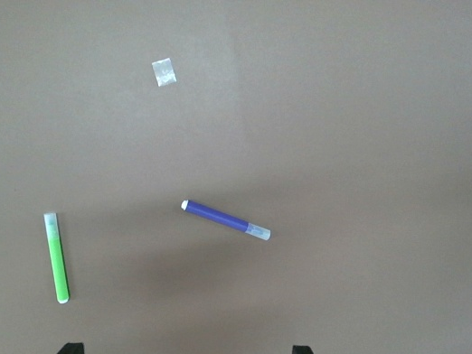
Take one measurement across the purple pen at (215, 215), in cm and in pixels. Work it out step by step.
Actual size ≈ 13.3 cm
Edges: (182, 203), (270, 236)
Size in the image = √((270 - 182)² + (236 - 203)²) = 94 px
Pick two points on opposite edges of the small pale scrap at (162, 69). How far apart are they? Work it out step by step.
Actual size ≈ 3.0 cm
Edges: (160, 60), (167, 84)
Size in the image = √((167 - 160)² + (84 - 60)²) = 25 px
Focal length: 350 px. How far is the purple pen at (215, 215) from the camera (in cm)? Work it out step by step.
Depth = focal length × actual size / size in the image = 350 × 13.3 / 94 = 49.5 cm
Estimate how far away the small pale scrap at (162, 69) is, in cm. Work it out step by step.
Depth = focal length × actual size / size in the image = 350 × 3.0 / 25 = 42.0 cm
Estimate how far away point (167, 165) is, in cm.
46.8
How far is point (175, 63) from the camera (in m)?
0.434
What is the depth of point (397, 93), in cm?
46.7
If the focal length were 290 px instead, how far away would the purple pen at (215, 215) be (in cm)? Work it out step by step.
Depth = focal length × actual size / size in the image = 290 × 13.3 / 94 = 41.0 cm
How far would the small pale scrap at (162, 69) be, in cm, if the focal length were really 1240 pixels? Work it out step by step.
Depth = focal length × actual size / size in the image = 1240 × 3.0 / 25 = 148.8 cm
